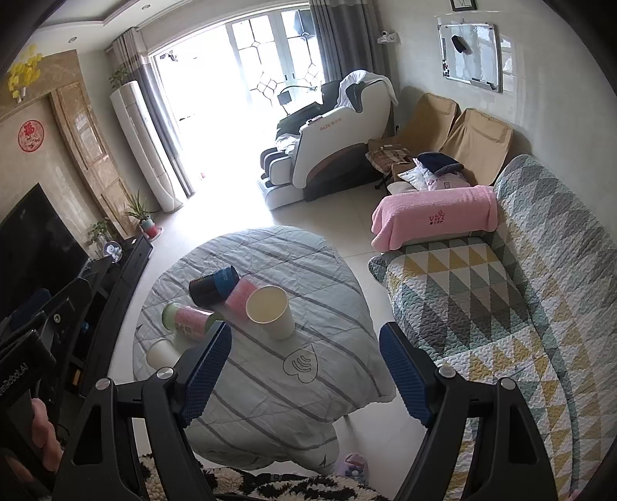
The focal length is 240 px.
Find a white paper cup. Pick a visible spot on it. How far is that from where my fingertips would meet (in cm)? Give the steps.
Where the fingertips would meet: pixel (306, 329), depth ≈ 12.9 cm
White paper cup: pixel (268, 310), depth ≈ 37.7 cm
Ahead = object depth − fingertip depth = 37.7 − 12.9 = 24.8 cm
Right of the fingertips ≈ -5.8 cm
Down from the fingertips ≈ 3.8 cm
Distance = √(ahead² + right² + down²) = √(24.8² + (-5.8)² + 3.8²) = 25.8 cm
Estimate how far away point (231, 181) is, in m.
2.724
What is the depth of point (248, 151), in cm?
296.8
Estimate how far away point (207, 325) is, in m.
0.408
